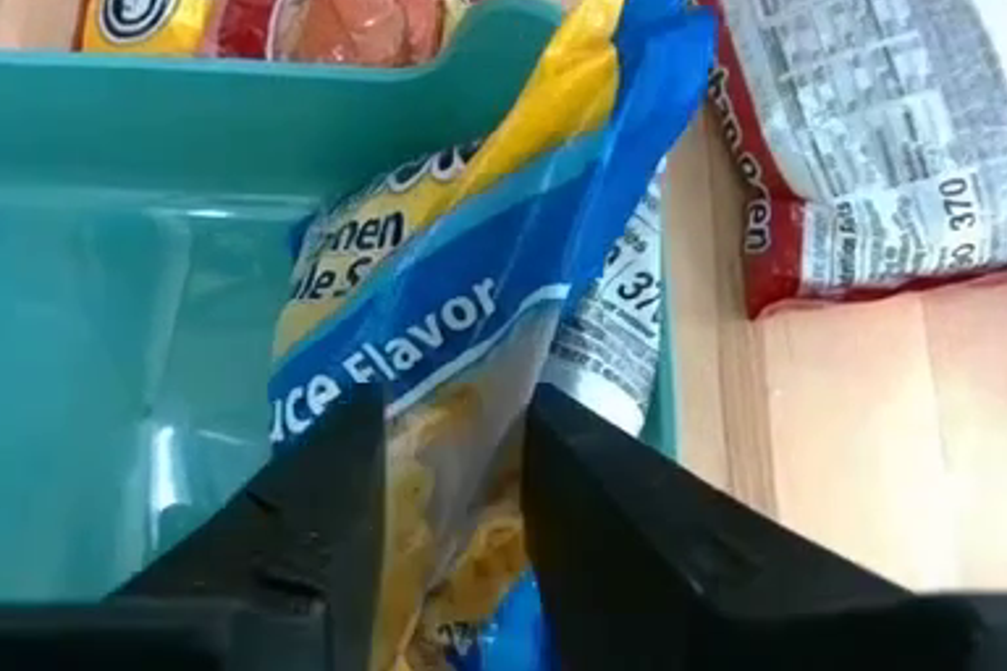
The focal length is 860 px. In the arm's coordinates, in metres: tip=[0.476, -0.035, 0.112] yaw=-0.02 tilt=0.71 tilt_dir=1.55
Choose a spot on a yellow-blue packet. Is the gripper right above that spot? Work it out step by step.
Yellow-blue packet: pixel (470, 365)
Going straight down, the gripper lands at: (471, 428)
Error right in the image ≈ 0.000 m
Error up in the image ≈ 0.007 m
Image right, in the arm's axes = (cos(yaw), sin(yaw)) = (cos(-0.02), sin(-0.02)) = (1.000, -0.020)
Image up, in the arm's axes = (-sin(yaw), cos(yaw)) = (0.020, 1.000)
Move = error right × image right + error up × image up = 0.000 × (1.000, -0.020) + 0.007 × (0.020, 1.000) = (0.000, 0.007) m
Target = tip + move = (0.476, -0.035) + (0.000, 0.007) = (0.476, -0.028) m
Length of the move = √(0.000² + 0.007²) = 0.007 m
Lined up (within 0.02 m)? 0.007 < 0.02, so yes
